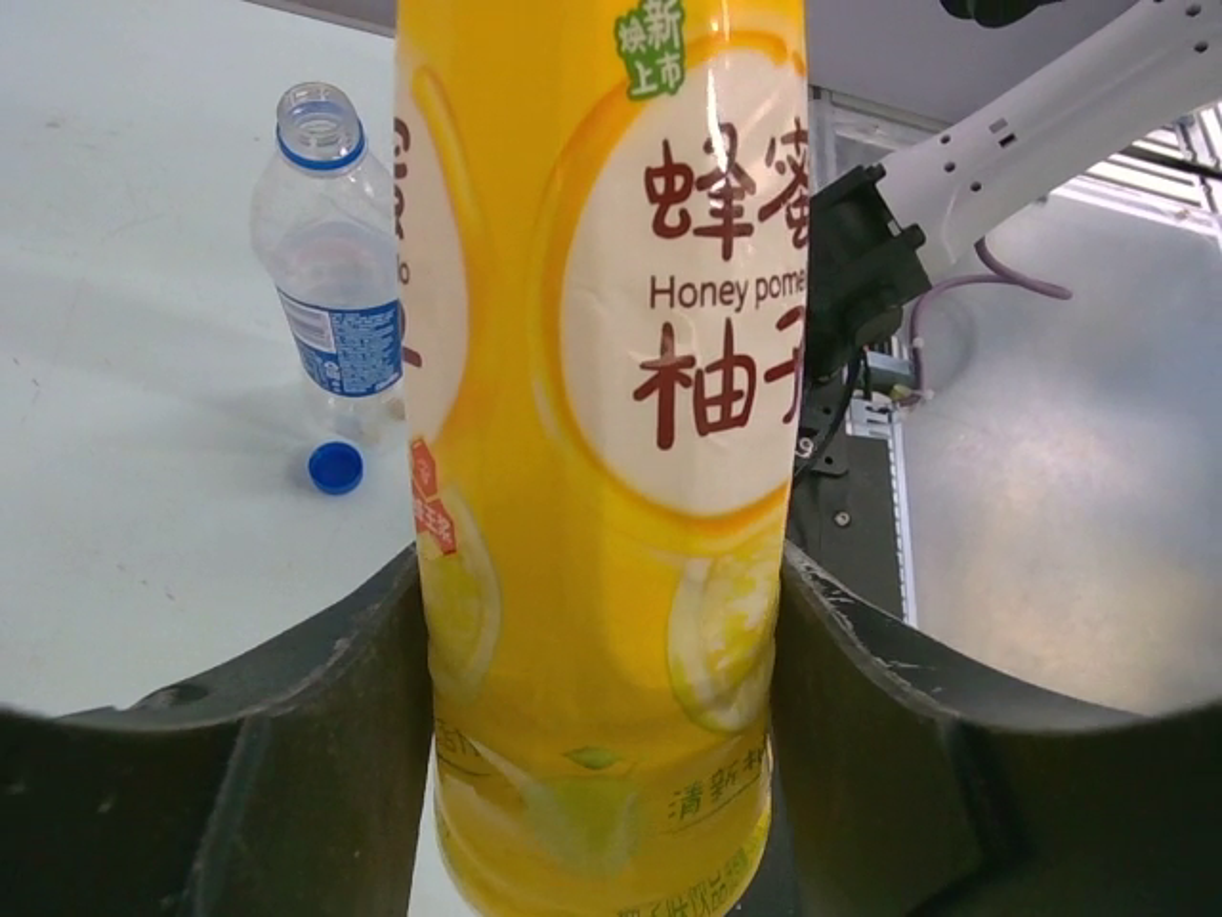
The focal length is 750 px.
Input: Scanning the image left to right, which of the yellow bottle at column 604, row 170 or the blue cap at column 337, row 467 would the arm reach last?
[a] the yellow bottle [b] the blue cap
Output: a
Input: To stretch a string straight from the camera to one object, which needs the longer string, the yellow bottle at column 604, row 170 or the blue cap at column 337, row 467?
[a] the yellow bottle [b] the blue cap
Output: b
Input: Which direction, as seen by the camera, would carry the blue cap at column 337, row 467 away from the yellow bottle at column 604, row 170 rather than toward it: right or left?
[a] left [b] right
Output: a
